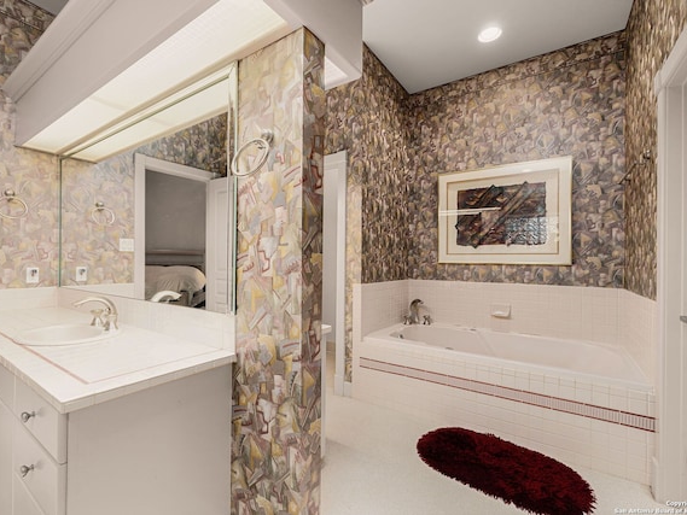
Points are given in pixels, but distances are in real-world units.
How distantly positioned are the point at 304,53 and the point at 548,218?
2616 mm

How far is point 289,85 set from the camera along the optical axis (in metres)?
1.24

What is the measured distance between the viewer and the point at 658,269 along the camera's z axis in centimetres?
174

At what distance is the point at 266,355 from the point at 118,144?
63.7 inches

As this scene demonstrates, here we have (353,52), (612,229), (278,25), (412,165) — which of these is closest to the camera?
(278,25)

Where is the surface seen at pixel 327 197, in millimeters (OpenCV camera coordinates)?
(-209, -780, 4522)

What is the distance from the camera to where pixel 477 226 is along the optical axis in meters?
3.31

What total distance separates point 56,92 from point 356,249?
2148mm

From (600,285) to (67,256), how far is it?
3.99 metres

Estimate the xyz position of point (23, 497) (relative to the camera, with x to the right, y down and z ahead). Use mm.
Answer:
(-1039, 779, 1101)

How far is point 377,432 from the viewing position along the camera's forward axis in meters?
2.38

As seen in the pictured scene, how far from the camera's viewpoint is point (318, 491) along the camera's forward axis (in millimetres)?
1285

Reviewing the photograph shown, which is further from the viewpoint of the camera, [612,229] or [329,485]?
[612,229]

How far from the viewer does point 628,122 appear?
8.54 feet

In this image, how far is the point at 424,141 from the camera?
3611mm

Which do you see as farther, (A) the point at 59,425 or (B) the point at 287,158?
(B) the point at 287,158

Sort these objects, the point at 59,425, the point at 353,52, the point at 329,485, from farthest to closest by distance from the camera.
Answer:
the point at 329,485 > the point at 353,52 > the point at 59,425

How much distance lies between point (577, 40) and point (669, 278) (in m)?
2.18

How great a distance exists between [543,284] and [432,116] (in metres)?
1.90

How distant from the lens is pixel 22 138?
7.13ft

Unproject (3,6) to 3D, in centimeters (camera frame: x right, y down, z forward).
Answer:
(-220, -162, 219)

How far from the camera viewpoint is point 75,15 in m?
1.54

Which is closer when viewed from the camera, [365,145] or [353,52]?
[353,52]
